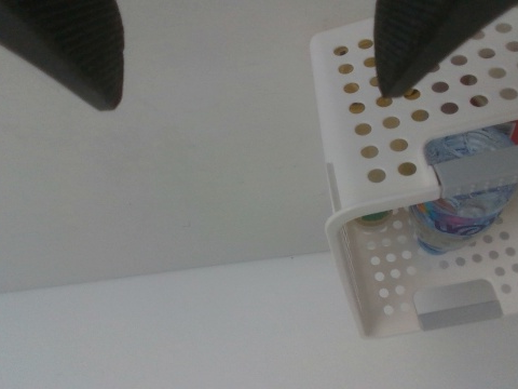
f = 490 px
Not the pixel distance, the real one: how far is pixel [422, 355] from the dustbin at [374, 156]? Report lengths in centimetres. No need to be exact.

38 centimetres

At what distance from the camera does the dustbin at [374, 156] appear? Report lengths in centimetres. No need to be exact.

26 centimetres

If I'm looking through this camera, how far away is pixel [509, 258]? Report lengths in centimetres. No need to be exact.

46 centimetres

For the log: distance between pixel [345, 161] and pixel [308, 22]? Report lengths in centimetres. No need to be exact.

11 centimetres

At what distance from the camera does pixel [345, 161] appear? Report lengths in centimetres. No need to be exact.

26 centimetres

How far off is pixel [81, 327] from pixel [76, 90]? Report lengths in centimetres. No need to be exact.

57 centimetres

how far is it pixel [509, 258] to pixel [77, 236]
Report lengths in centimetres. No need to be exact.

42 centimetres

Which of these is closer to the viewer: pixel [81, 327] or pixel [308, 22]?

pixel [308, 22]

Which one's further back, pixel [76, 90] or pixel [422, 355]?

pixel [422, 355]

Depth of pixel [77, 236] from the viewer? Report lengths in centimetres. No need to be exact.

51 centimetres

